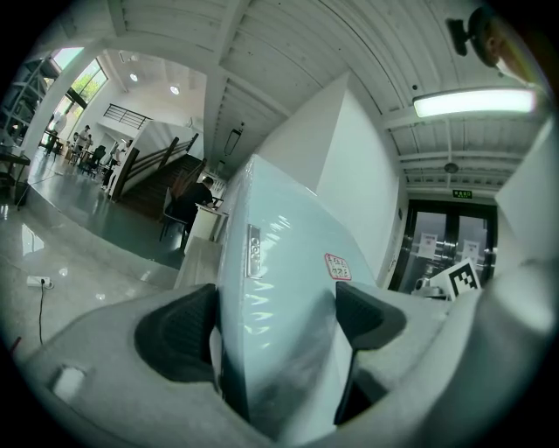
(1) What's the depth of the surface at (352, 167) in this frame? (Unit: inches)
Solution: Estimated at 31.5 in.
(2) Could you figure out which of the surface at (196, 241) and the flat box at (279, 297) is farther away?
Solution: Farther: the surface at (196, 241)
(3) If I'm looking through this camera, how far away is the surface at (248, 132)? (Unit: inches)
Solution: Roughly 100.9 in.
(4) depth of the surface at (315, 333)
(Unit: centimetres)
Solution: The surface at (315, 333) sits about 6.5 cm away.
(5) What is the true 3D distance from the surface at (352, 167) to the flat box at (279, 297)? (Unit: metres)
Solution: About 0.979 m, straight-line.
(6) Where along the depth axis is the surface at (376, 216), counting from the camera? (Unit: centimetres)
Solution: That's 107.7 cm.
